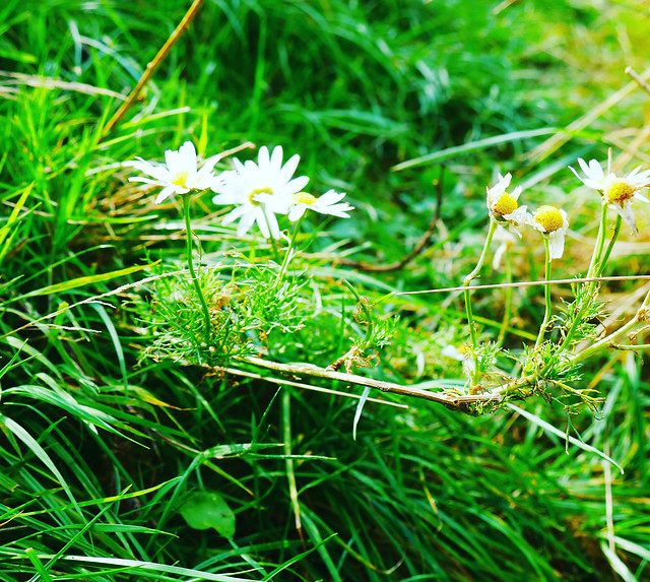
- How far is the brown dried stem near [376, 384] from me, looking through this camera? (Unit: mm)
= 309
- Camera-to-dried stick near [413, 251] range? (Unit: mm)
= 462
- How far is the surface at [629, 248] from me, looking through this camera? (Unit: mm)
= 537
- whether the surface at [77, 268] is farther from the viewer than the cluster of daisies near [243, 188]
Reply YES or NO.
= YES
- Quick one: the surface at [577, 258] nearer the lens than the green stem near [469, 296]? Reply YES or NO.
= NO
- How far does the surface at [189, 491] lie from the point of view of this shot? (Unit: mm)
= 345
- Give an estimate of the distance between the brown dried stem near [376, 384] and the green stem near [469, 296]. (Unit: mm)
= 46
